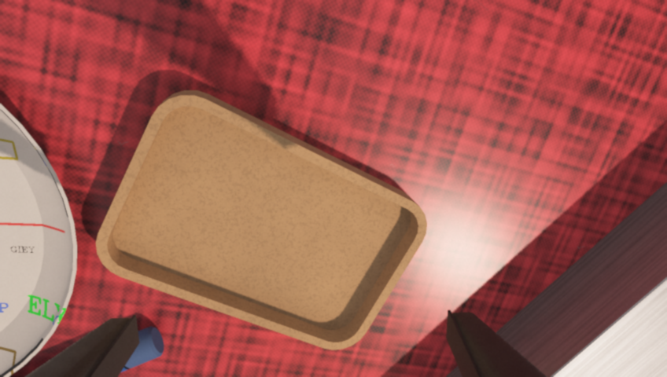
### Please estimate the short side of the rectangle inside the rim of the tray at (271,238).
about 6.4 cm

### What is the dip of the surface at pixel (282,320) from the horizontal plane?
about 90 degrees

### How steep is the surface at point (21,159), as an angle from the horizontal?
about 29 degrees

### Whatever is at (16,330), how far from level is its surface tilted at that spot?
about 30 degrees

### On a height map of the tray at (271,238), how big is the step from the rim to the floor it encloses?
about 0.9 cm

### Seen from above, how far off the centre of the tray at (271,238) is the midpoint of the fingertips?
about 0.2 cm

